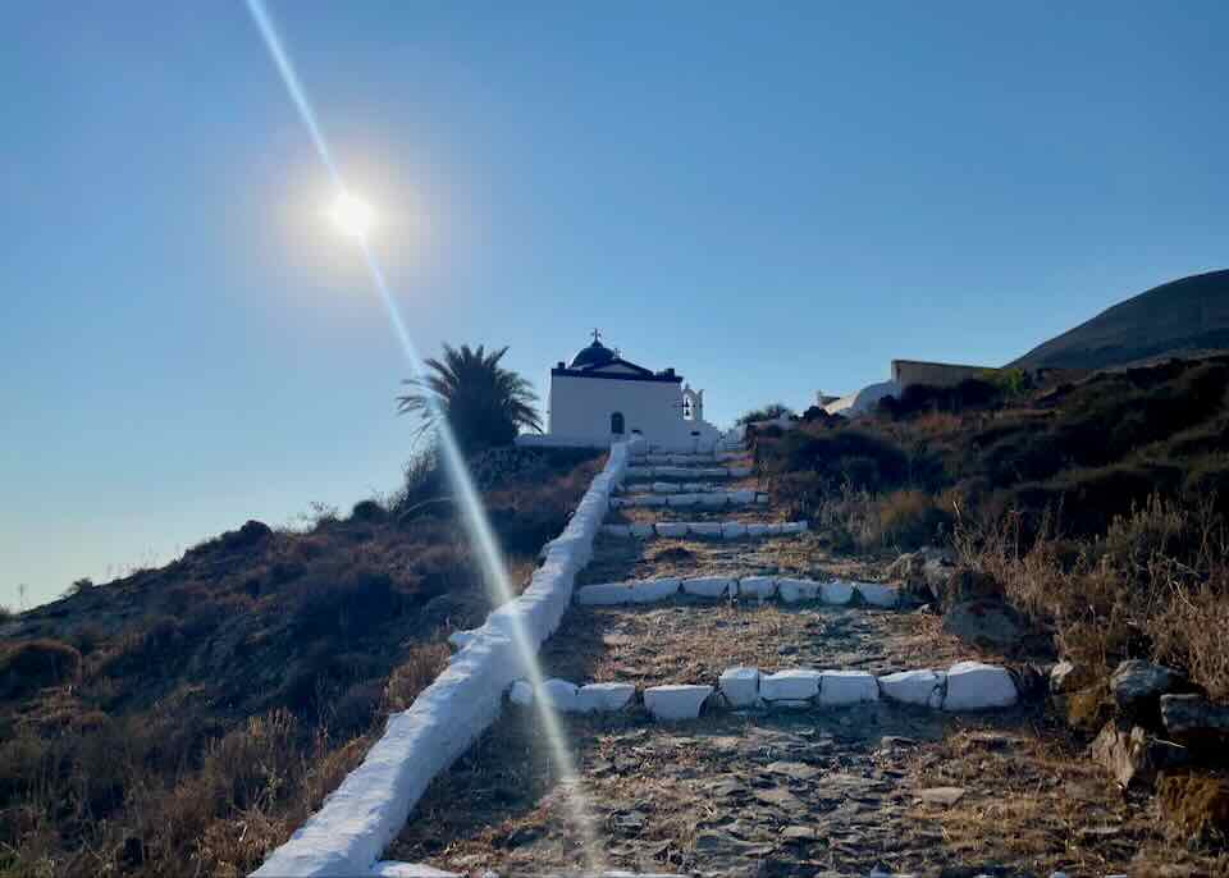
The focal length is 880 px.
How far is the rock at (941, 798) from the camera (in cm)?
327.7
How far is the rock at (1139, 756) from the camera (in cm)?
315.6
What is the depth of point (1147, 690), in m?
3.381
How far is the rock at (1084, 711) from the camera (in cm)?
368.8
